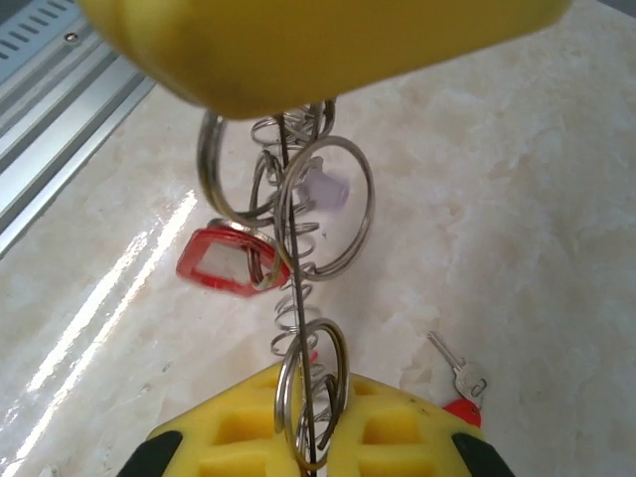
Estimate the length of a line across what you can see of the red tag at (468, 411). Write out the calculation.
Real span ≈ 2.1 cm
Opposite edges: (452, 402), (481, 419)
Span in pixels = √((481 − 452)² + (419 − 402)²) = 34 px
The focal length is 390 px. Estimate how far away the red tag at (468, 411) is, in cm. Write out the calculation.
Depth = focal length × real span / span in pixels = 390 × 2.1 / 34 = 24.1 cm
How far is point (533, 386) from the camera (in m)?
0.270
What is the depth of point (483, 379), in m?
0.265
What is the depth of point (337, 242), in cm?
28.7
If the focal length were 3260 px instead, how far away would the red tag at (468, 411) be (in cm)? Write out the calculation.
Depth = focal length × real span / span in pixels = 3260 × 2.1 / 34 = 201.4 cm
